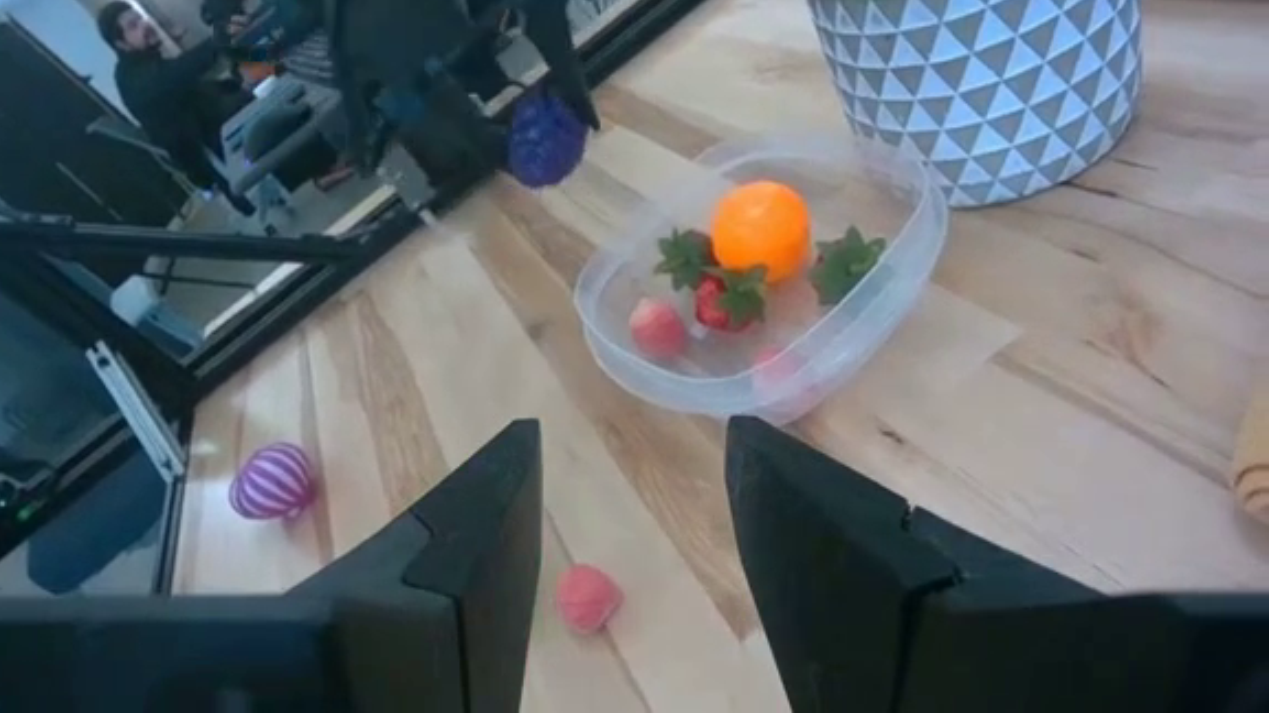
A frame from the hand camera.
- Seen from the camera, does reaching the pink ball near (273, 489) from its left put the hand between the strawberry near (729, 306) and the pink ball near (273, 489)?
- No.
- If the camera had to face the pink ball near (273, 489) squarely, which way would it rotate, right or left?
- Left.
